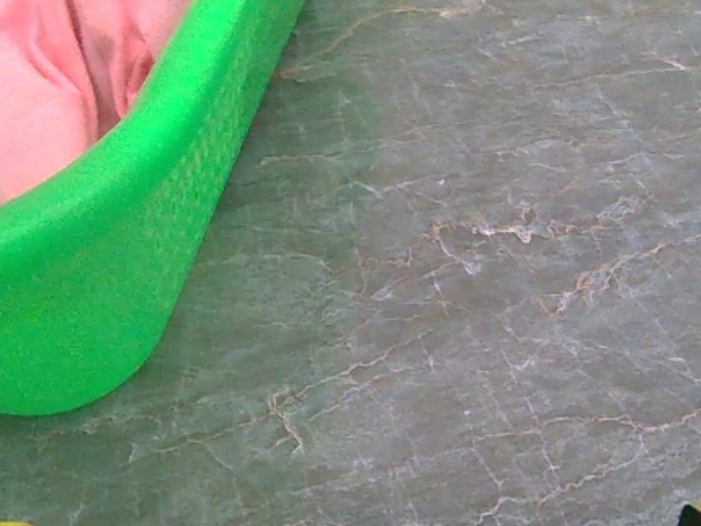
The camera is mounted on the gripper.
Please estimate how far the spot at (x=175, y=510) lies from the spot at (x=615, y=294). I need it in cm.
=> Roughly 15.2 cm in a straight line.
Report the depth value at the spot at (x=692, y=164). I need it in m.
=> It's 0.253 m away.
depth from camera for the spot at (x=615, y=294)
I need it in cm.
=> 21.2 cm from the camera.
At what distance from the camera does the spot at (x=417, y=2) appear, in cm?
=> 35.5 cm or so.
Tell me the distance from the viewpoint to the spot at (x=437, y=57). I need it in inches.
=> Somewhere near 12.5 in.
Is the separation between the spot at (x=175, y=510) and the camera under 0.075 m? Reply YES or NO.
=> NO
